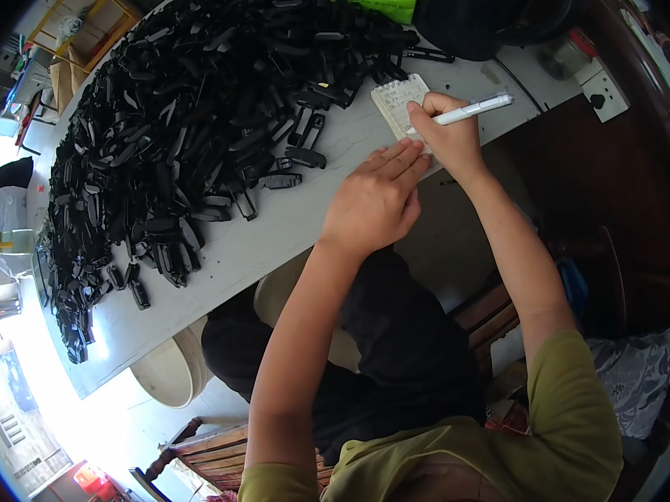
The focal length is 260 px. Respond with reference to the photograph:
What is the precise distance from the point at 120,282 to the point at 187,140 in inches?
10.49

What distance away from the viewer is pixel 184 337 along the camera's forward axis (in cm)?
57.2

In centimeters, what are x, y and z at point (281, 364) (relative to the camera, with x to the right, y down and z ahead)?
(-5.1, 10.7, 22.5)

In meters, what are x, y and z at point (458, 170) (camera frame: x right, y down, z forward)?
(0.129, -0.085, 0.240)

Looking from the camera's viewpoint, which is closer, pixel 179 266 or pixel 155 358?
pixel 179 266

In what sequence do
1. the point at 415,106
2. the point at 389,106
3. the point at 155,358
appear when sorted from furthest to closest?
the point at 155,358 → the point at 389,106 → the point at 415,106

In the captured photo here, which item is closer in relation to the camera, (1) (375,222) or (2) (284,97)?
(1) (375,222)

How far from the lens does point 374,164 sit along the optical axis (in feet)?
0.838

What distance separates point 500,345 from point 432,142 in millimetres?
545

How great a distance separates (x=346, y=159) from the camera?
0.945 feet

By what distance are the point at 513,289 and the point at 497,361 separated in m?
0.404

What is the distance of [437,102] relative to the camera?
0.217m

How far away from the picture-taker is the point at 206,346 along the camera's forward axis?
421 mm

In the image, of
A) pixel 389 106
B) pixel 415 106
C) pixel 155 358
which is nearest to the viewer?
pixel 415 106

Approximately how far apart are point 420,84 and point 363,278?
10.46 inches

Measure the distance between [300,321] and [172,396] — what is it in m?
0.782

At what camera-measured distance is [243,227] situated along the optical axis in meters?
0.301

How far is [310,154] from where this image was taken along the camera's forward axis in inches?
10.93

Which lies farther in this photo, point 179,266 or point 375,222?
point 179,266

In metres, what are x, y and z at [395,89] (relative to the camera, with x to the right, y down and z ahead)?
(0.073, -0.199, 0.266)

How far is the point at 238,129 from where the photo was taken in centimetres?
26.3

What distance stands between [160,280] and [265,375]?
0.223 m

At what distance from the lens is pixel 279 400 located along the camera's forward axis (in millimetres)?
213
